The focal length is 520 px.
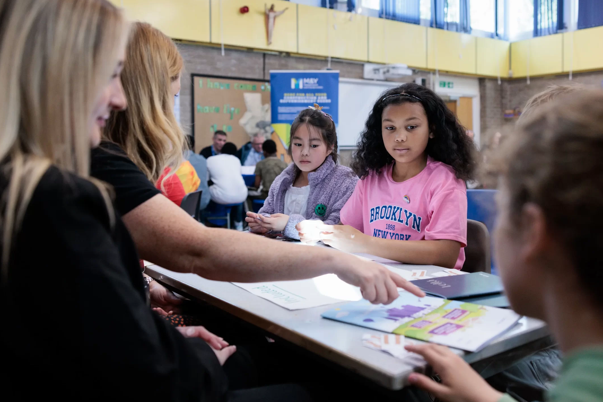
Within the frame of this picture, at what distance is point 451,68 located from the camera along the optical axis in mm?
8744

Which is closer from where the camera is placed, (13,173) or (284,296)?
(13,173)

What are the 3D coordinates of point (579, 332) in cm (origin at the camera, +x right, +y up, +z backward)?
(32, -15, -58)

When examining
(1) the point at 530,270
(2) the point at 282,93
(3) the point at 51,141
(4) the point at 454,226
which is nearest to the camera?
(1) the point at 530,270

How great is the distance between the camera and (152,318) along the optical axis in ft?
2.60

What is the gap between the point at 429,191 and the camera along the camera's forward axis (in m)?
2.09

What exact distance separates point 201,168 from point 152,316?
459cm

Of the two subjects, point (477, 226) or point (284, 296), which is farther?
point (477, 226)

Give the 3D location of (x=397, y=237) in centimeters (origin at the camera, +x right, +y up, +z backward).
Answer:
(40, -15, -216)

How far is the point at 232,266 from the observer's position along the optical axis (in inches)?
46.6

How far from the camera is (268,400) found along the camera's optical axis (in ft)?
3.16

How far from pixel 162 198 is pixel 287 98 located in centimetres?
526

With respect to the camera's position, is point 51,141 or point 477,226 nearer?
point 51,141

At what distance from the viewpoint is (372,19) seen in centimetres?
780

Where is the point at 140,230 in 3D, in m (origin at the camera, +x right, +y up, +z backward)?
(-0.36, -0.07, -1.17)

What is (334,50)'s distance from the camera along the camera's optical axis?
297 inches

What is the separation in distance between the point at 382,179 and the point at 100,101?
1.66 m

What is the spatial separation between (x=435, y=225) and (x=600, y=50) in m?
8.06

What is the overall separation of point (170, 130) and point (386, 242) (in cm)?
84

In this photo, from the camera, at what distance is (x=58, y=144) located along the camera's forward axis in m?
0.75

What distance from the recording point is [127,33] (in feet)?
2.89

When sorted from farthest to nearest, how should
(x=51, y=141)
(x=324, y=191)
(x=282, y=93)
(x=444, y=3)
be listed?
(x=444, y=3) → (x=282, y=93) → (x=324, y=191) → (x=51, y=141)

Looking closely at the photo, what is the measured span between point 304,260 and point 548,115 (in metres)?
0.69
